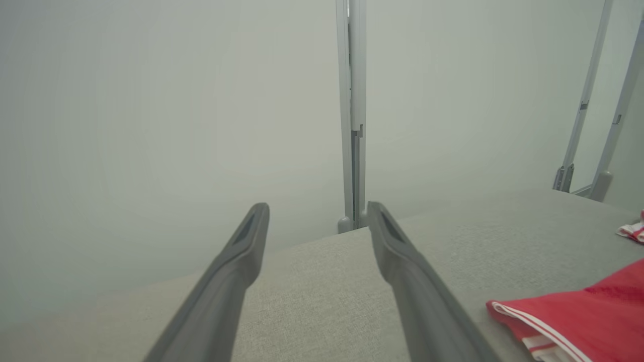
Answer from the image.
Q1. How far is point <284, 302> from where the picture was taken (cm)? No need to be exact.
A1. 28 centimetres

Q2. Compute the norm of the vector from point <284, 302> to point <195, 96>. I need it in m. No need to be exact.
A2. 0.45 metres

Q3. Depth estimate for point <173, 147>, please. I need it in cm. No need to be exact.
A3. 52 centimetres

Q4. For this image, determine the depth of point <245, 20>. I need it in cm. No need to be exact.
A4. 50 centimetres

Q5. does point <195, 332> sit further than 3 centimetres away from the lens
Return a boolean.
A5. true

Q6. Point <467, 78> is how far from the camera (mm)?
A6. 732 millimetres

